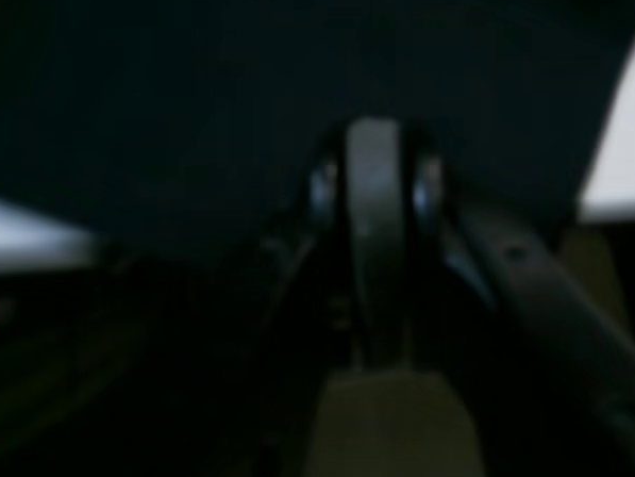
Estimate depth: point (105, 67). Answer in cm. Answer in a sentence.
That's 15.4 cm.
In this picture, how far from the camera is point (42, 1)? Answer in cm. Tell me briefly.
Around 15.3 cm.
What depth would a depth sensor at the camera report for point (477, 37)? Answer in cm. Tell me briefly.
About 15.7 cm from the camera.
